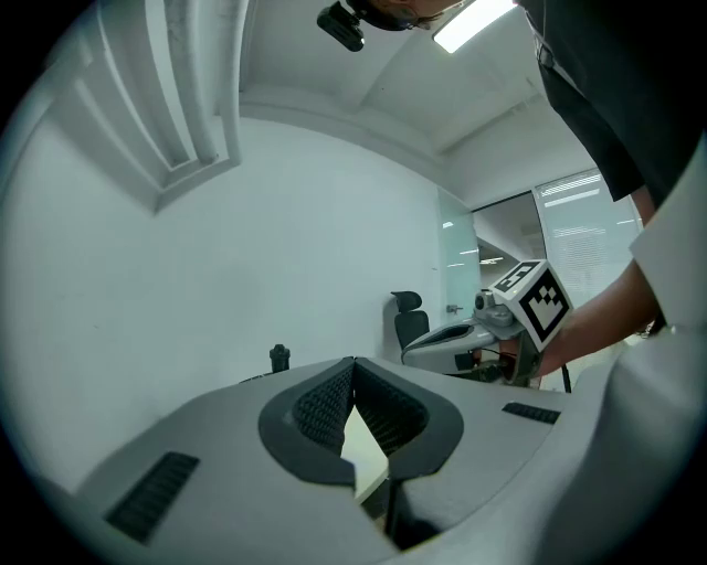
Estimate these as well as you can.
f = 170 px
Question: Work out whether the spot at pixel (440,144) or the spot at pixel (211,321) is the more distant one.
Answer: the spot at pixel (440,144)

Question: Say the depth of the spot at pixel (394,310). Round it. Don't use digits.
Answer: one hundred thirty-three centimetres

Question: What depth does the camera see the spot at pixel (491,235) at? Round it. Don't use digits.
Answer: two hundred forty-three centimetres

Question: Next: the spot at pixel (423,287) or the spot at pixel (432,159), which is closer to the camera?
Answer: the spot at pixel (423,287)

